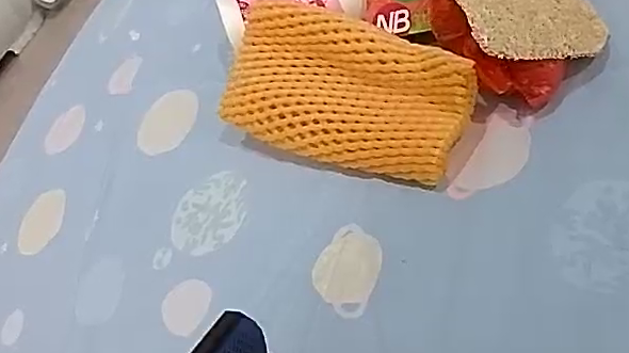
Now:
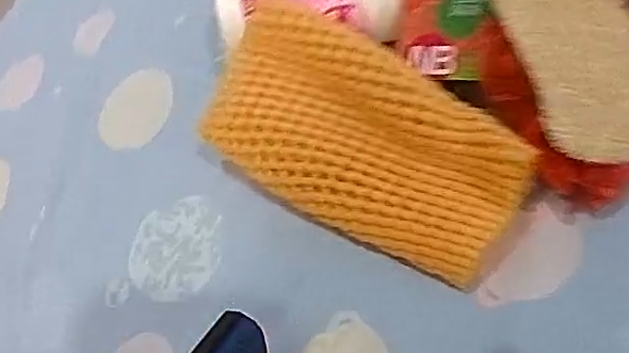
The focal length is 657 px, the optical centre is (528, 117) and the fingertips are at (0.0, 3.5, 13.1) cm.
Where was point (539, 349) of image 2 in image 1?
[504, 223]
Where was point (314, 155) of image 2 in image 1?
[308, 108]
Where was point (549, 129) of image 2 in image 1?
[478, 39]
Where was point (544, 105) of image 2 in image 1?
[473, 24]
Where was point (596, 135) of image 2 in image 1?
[518, 39]
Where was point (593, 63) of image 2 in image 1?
out of view
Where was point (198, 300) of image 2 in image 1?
[230, 246]
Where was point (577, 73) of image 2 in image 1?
out of view
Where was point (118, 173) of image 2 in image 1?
[157, 171]
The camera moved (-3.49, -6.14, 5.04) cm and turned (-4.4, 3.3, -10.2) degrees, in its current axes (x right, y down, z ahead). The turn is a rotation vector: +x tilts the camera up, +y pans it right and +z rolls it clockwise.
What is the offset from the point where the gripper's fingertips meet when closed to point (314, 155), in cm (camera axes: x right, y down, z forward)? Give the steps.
Match in image 1: (308, 108)
Lens distortion: small
With the camera's turn undone = (308, 108) rotated by (4.4, -3.3, 10.2) degrees = (273, 13)
Parallax in y = 13 - 155 = -142 px
Pixels from centre = 13 - 117 = -104 px
Depth = (focal length * move down - pixels from centre * move ahead) / parallax = (657 * (-6.14) - (-104) * 5.04) / (-142) = (-4033.98 - (-524.16)) / (-142) = -3509.82 / (-142) = 24.7 cm
Right of the camera: about -8.3 cm
Down from the camera: about 1.5 cm
From the fingertips = (right, down, depth) - fingertips = (-8.3, 1.5, 24.7) - (0.0, 3.5, 13.1) = (-8.3, -2.0, 11.6) cm
Between the fingers? no
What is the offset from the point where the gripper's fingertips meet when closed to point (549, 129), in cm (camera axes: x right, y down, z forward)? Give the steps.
Match in image 1: (478, 39)
Lens distortion: small
With the camera's turn undone = (478, 39) rotated by (4.4, -3.3, 10.2) degrees = (458, -24)
Parallax in y = -24 - 129 = -153 px
Pixels from centre = -24 - 117 = -141 px
Depth = (focal length * move down - pixels from centre * move ahead) / parallax = (657 * (-6.14) - (-141) * 5.04) / (-153) = (-4033.98 - (-710.64)) / (-153) = -3323.34 / (-153) = 21.7 cm
Right of the camera = (x - centre x) * depth / focal length = (549 - 528) * 21.7 / 657 = 0.7 cm
Down from the camera = (y - centre y) * depth / focal length = (129 - 117) * 21.7 / 657 = 0.4 cm
From the fingertips = (right, down, depth) - fingertips = (0.7, 0.4, 21.7) - (0.0, 3.5, 13.1) = (0.7, -3.1, 8.6) cm
Between the fingers? no
